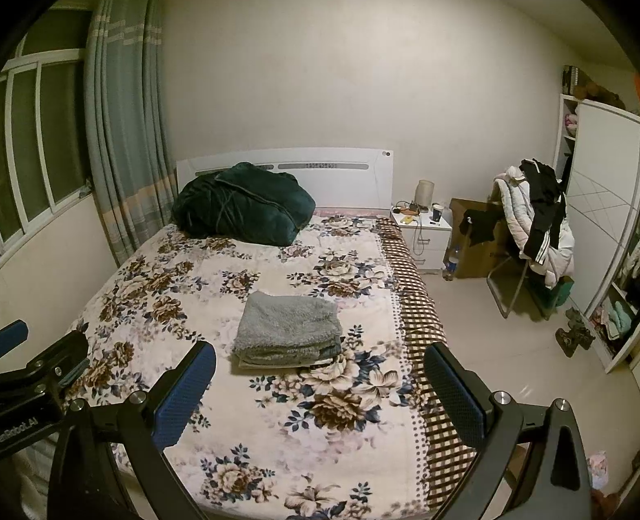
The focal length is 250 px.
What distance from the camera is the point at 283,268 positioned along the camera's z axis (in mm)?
1316

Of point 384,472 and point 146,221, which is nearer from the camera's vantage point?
point 384,472

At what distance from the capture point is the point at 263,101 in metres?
1.60

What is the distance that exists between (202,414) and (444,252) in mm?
1956

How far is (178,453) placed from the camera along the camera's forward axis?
53.1 cm

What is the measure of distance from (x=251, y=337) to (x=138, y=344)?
1.965 ft

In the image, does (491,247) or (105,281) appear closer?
(105,281)

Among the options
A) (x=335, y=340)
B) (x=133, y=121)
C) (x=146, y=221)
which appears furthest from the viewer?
(x=146, y=221)

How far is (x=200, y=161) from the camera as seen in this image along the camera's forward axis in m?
1.85

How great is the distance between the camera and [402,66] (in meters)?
1.36

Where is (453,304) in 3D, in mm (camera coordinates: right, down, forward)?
(1031, 331, 1728)

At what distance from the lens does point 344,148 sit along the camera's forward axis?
174.3cm

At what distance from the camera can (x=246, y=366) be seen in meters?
0.84

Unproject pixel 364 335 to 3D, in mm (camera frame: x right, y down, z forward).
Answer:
(171, 294, 936)

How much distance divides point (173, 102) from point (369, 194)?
186.4cm

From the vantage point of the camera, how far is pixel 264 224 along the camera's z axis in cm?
147.2

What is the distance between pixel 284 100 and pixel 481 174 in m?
1.69

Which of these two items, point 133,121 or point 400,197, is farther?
point 400,197

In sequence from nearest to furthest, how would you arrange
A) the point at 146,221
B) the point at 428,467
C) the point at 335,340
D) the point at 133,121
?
the point at 428,467, the point at 335,340, the point at 133,121, the point at 146,221

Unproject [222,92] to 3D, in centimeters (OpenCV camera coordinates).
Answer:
(-76.0, -133.1, 154.9)

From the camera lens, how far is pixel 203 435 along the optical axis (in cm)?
60.1

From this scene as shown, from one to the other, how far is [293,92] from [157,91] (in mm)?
1155

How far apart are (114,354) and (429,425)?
4.309 ft
